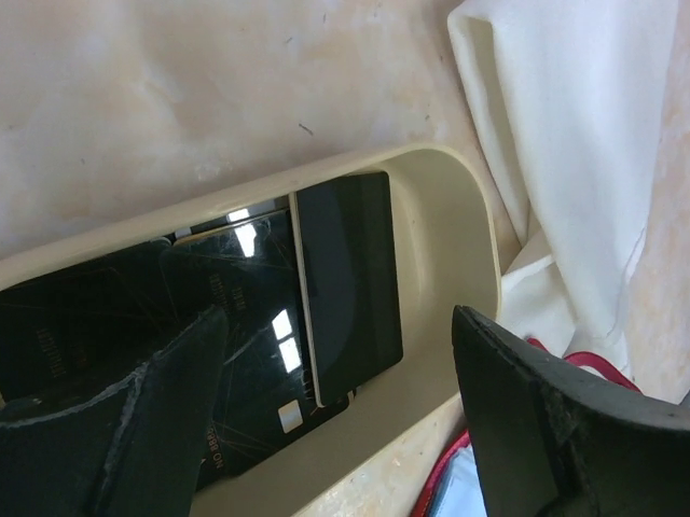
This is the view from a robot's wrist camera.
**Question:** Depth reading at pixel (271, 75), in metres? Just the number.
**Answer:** 0.169

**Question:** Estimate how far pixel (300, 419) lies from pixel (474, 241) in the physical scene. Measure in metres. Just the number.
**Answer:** 0.099

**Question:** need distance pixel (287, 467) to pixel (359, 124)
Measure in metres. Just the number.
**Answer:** 0.136

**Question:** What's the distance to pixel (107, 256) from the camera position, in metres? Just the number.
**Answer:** 0.131

